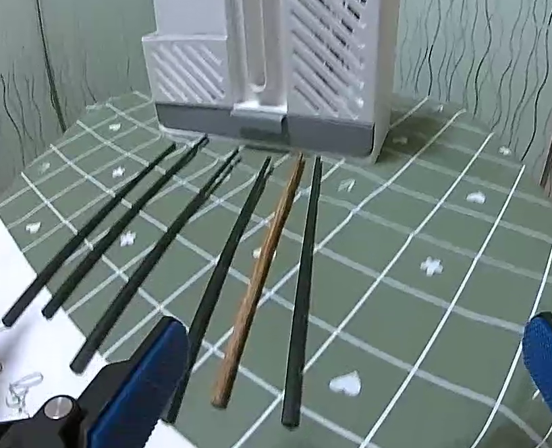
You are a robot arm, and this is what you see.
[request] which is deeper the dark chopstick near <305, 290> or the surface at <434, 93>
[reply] The surface at <434, 93>
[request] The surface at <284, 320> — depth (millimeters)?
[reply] About 234mm
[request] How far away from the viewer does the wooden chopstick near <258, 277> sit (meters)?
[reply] About 0.254m
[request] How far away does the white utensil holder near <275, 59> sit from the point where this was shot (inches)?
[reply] About 13.2in
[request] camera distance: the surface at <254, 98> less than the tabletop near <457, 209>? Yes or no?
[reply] No
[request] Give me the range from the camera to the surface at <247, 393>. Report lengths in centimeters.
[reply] About 19.9cm
